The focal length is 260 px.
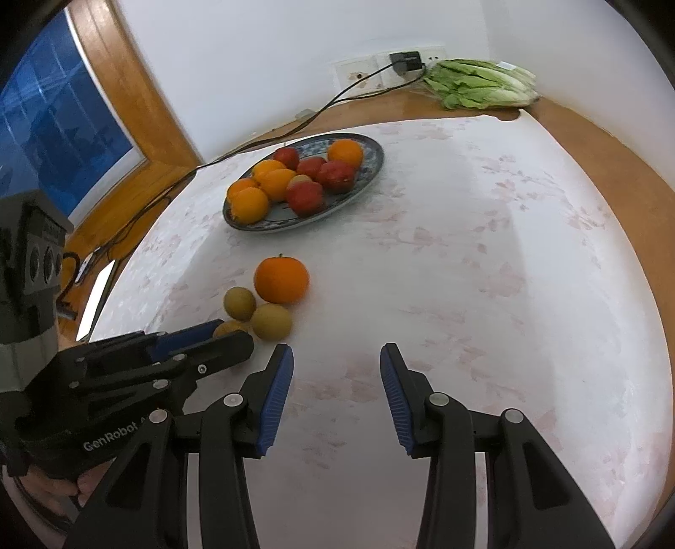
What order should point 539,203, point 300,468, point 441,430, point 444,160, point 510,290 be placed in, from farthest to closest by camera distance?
point 444,160, point 539,203, point 510,290, point 300,468, point 441,430

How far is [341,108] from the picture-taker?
42.1 centimetres

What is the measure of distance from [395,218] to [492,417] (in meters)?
0.160

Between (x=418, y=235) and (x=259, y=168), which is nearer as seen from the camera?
(x=418, y=235)

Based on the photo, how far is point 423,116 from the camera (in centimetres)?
31.5

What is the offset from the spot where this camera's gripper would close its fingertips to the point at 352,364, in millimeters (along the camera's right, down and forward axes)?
(7, 7, 9)

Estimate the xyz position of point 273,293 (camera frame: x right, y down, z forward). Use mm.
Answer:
(-39, 5, 153)

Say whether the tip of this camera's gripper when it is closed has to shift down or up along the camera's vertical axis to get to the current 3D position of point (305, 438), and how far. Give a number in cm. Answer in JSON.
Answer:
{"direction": "down", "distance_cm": 4.5}

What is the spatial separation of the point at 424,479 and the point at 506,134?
1.144 feet

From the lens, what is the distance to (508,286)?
0.438 ft

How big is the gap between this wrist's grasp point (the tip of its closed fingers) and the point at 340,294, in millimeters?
48

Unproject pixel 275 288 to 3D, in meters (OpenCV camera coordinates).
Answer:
(-0.037, 0.002, 0.151)

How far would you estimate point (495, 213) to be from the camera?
6.54 inches

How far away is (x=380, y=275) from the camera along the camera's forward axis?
0.550ft

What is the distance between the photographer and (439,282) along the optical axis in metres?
0.151

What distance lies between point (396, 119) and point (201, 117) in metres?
0.373

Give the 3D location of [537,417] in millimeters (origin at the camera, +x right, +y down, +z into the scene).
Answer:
(99, 66, 88)

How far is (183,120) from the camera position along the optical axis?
0.374m

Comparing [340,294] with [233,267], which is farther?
[233,267]

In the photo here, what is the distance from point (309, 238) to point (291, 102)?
0.400 metres

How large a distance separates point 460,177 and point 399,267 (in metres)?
0.117

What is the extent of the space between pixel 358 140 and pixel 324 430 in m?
0.279

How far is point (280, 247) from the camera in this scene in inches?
8.32

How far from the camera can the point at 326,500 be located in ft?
0.318

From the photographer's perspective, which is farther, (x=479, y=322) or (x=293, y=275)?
(x=293, y=275)

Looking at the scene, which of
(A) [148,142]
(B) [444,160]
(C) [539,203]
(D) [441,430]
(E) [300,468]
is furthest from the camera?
(A) [148,142]

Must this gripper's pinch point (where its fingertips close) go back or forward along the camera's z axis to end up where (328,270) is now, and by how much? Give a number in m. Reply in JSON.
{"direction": "forward", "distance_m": 0.053}
